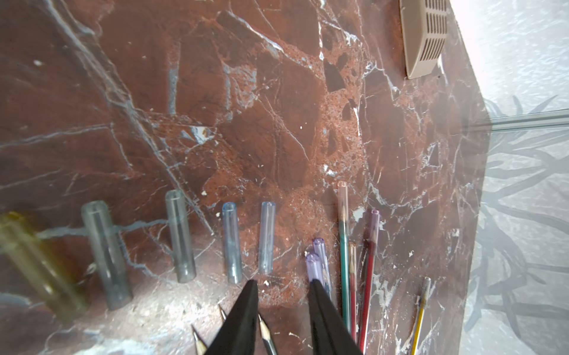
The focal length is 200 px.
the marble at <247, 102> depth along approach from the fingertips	8cm
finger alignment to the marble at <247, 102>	2cm to the left; 7cm up
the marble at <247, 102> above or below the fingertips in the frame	above
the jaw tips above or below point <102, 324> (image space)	above
